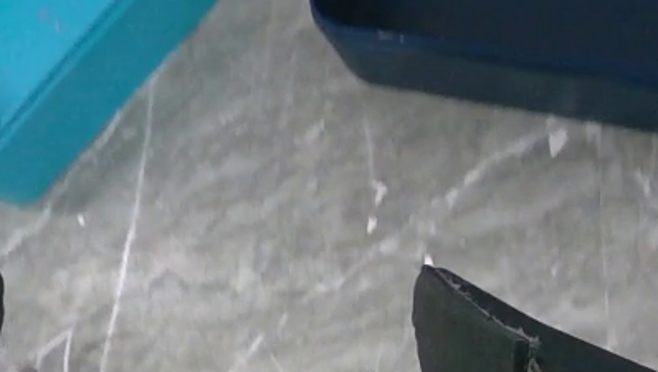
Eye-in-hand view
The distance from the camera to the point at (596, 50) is 12.6 inches.
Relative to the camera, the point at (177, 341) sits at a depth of 13.7 inches.
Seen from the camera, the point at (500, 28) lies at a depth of 13.2 inches.
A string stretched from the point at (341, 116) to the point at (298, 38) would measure 1.9 inches.
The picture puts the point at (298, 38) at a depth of 14.4 inches.
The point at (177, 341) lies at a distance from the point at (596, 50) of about 9.1 inches.
